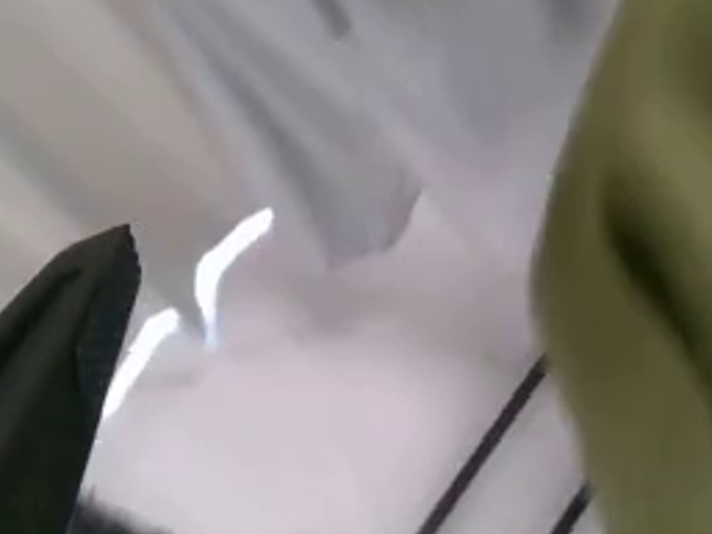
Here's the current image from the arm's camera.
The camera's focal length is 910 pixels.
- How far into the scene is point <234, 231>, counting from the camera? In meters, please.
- 1.55 metres
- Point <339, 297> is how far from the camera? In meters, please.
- 1.41 metres
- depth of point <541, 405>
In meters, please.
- 1.18 metres
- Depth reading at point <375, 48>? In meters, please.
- 0.59 metres
